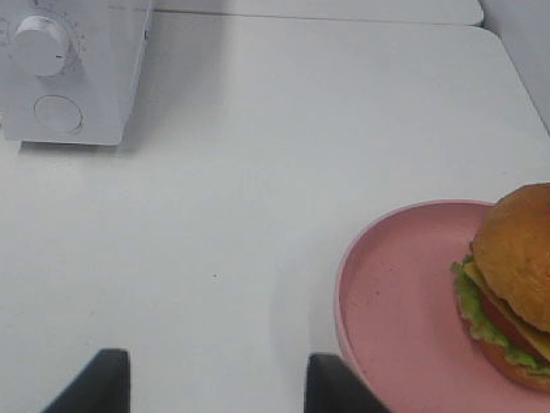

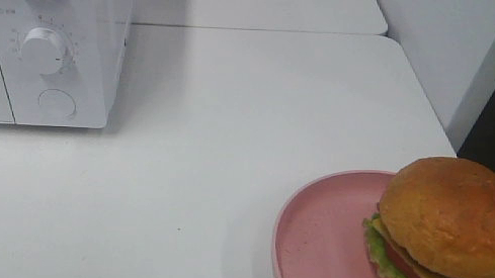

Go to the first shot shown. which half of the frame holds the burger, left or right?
right
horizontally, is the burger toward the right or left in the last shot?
right
